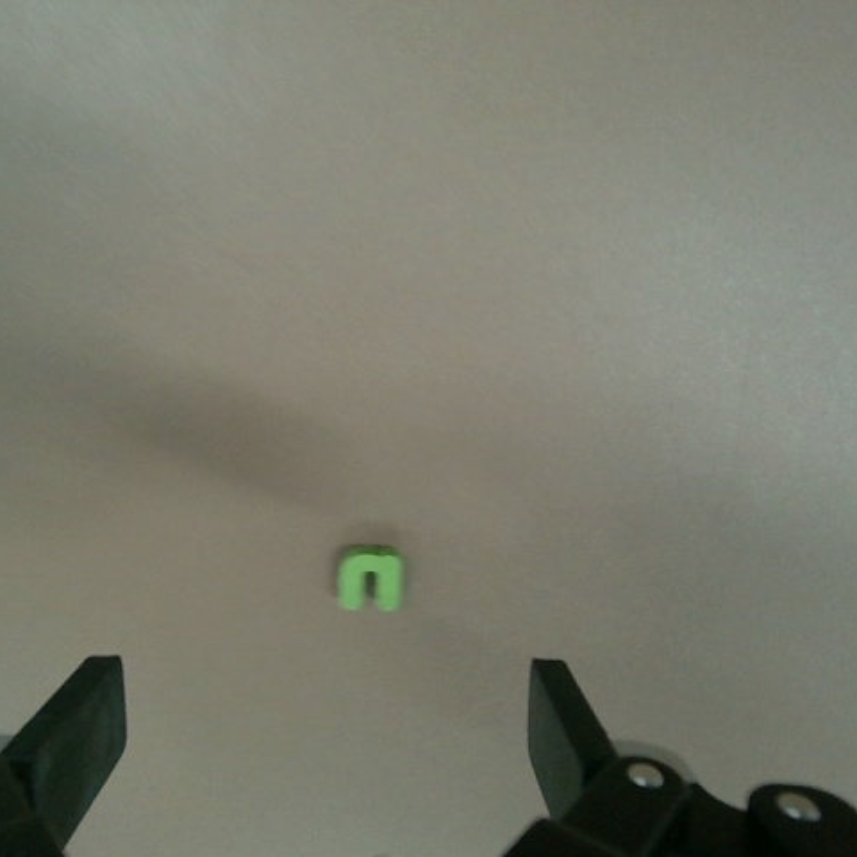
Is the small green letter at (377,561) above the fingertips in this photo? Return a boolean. True.
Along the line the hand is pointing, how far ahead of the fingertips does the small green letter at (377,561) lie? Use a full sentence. The gripper's remaining advance to be level with the small green letter at (377,561) is 10.4 centimeters.
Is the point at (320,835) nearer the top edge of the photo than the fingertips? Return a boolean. False.
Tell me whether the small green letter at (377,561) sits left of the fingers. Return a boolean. False
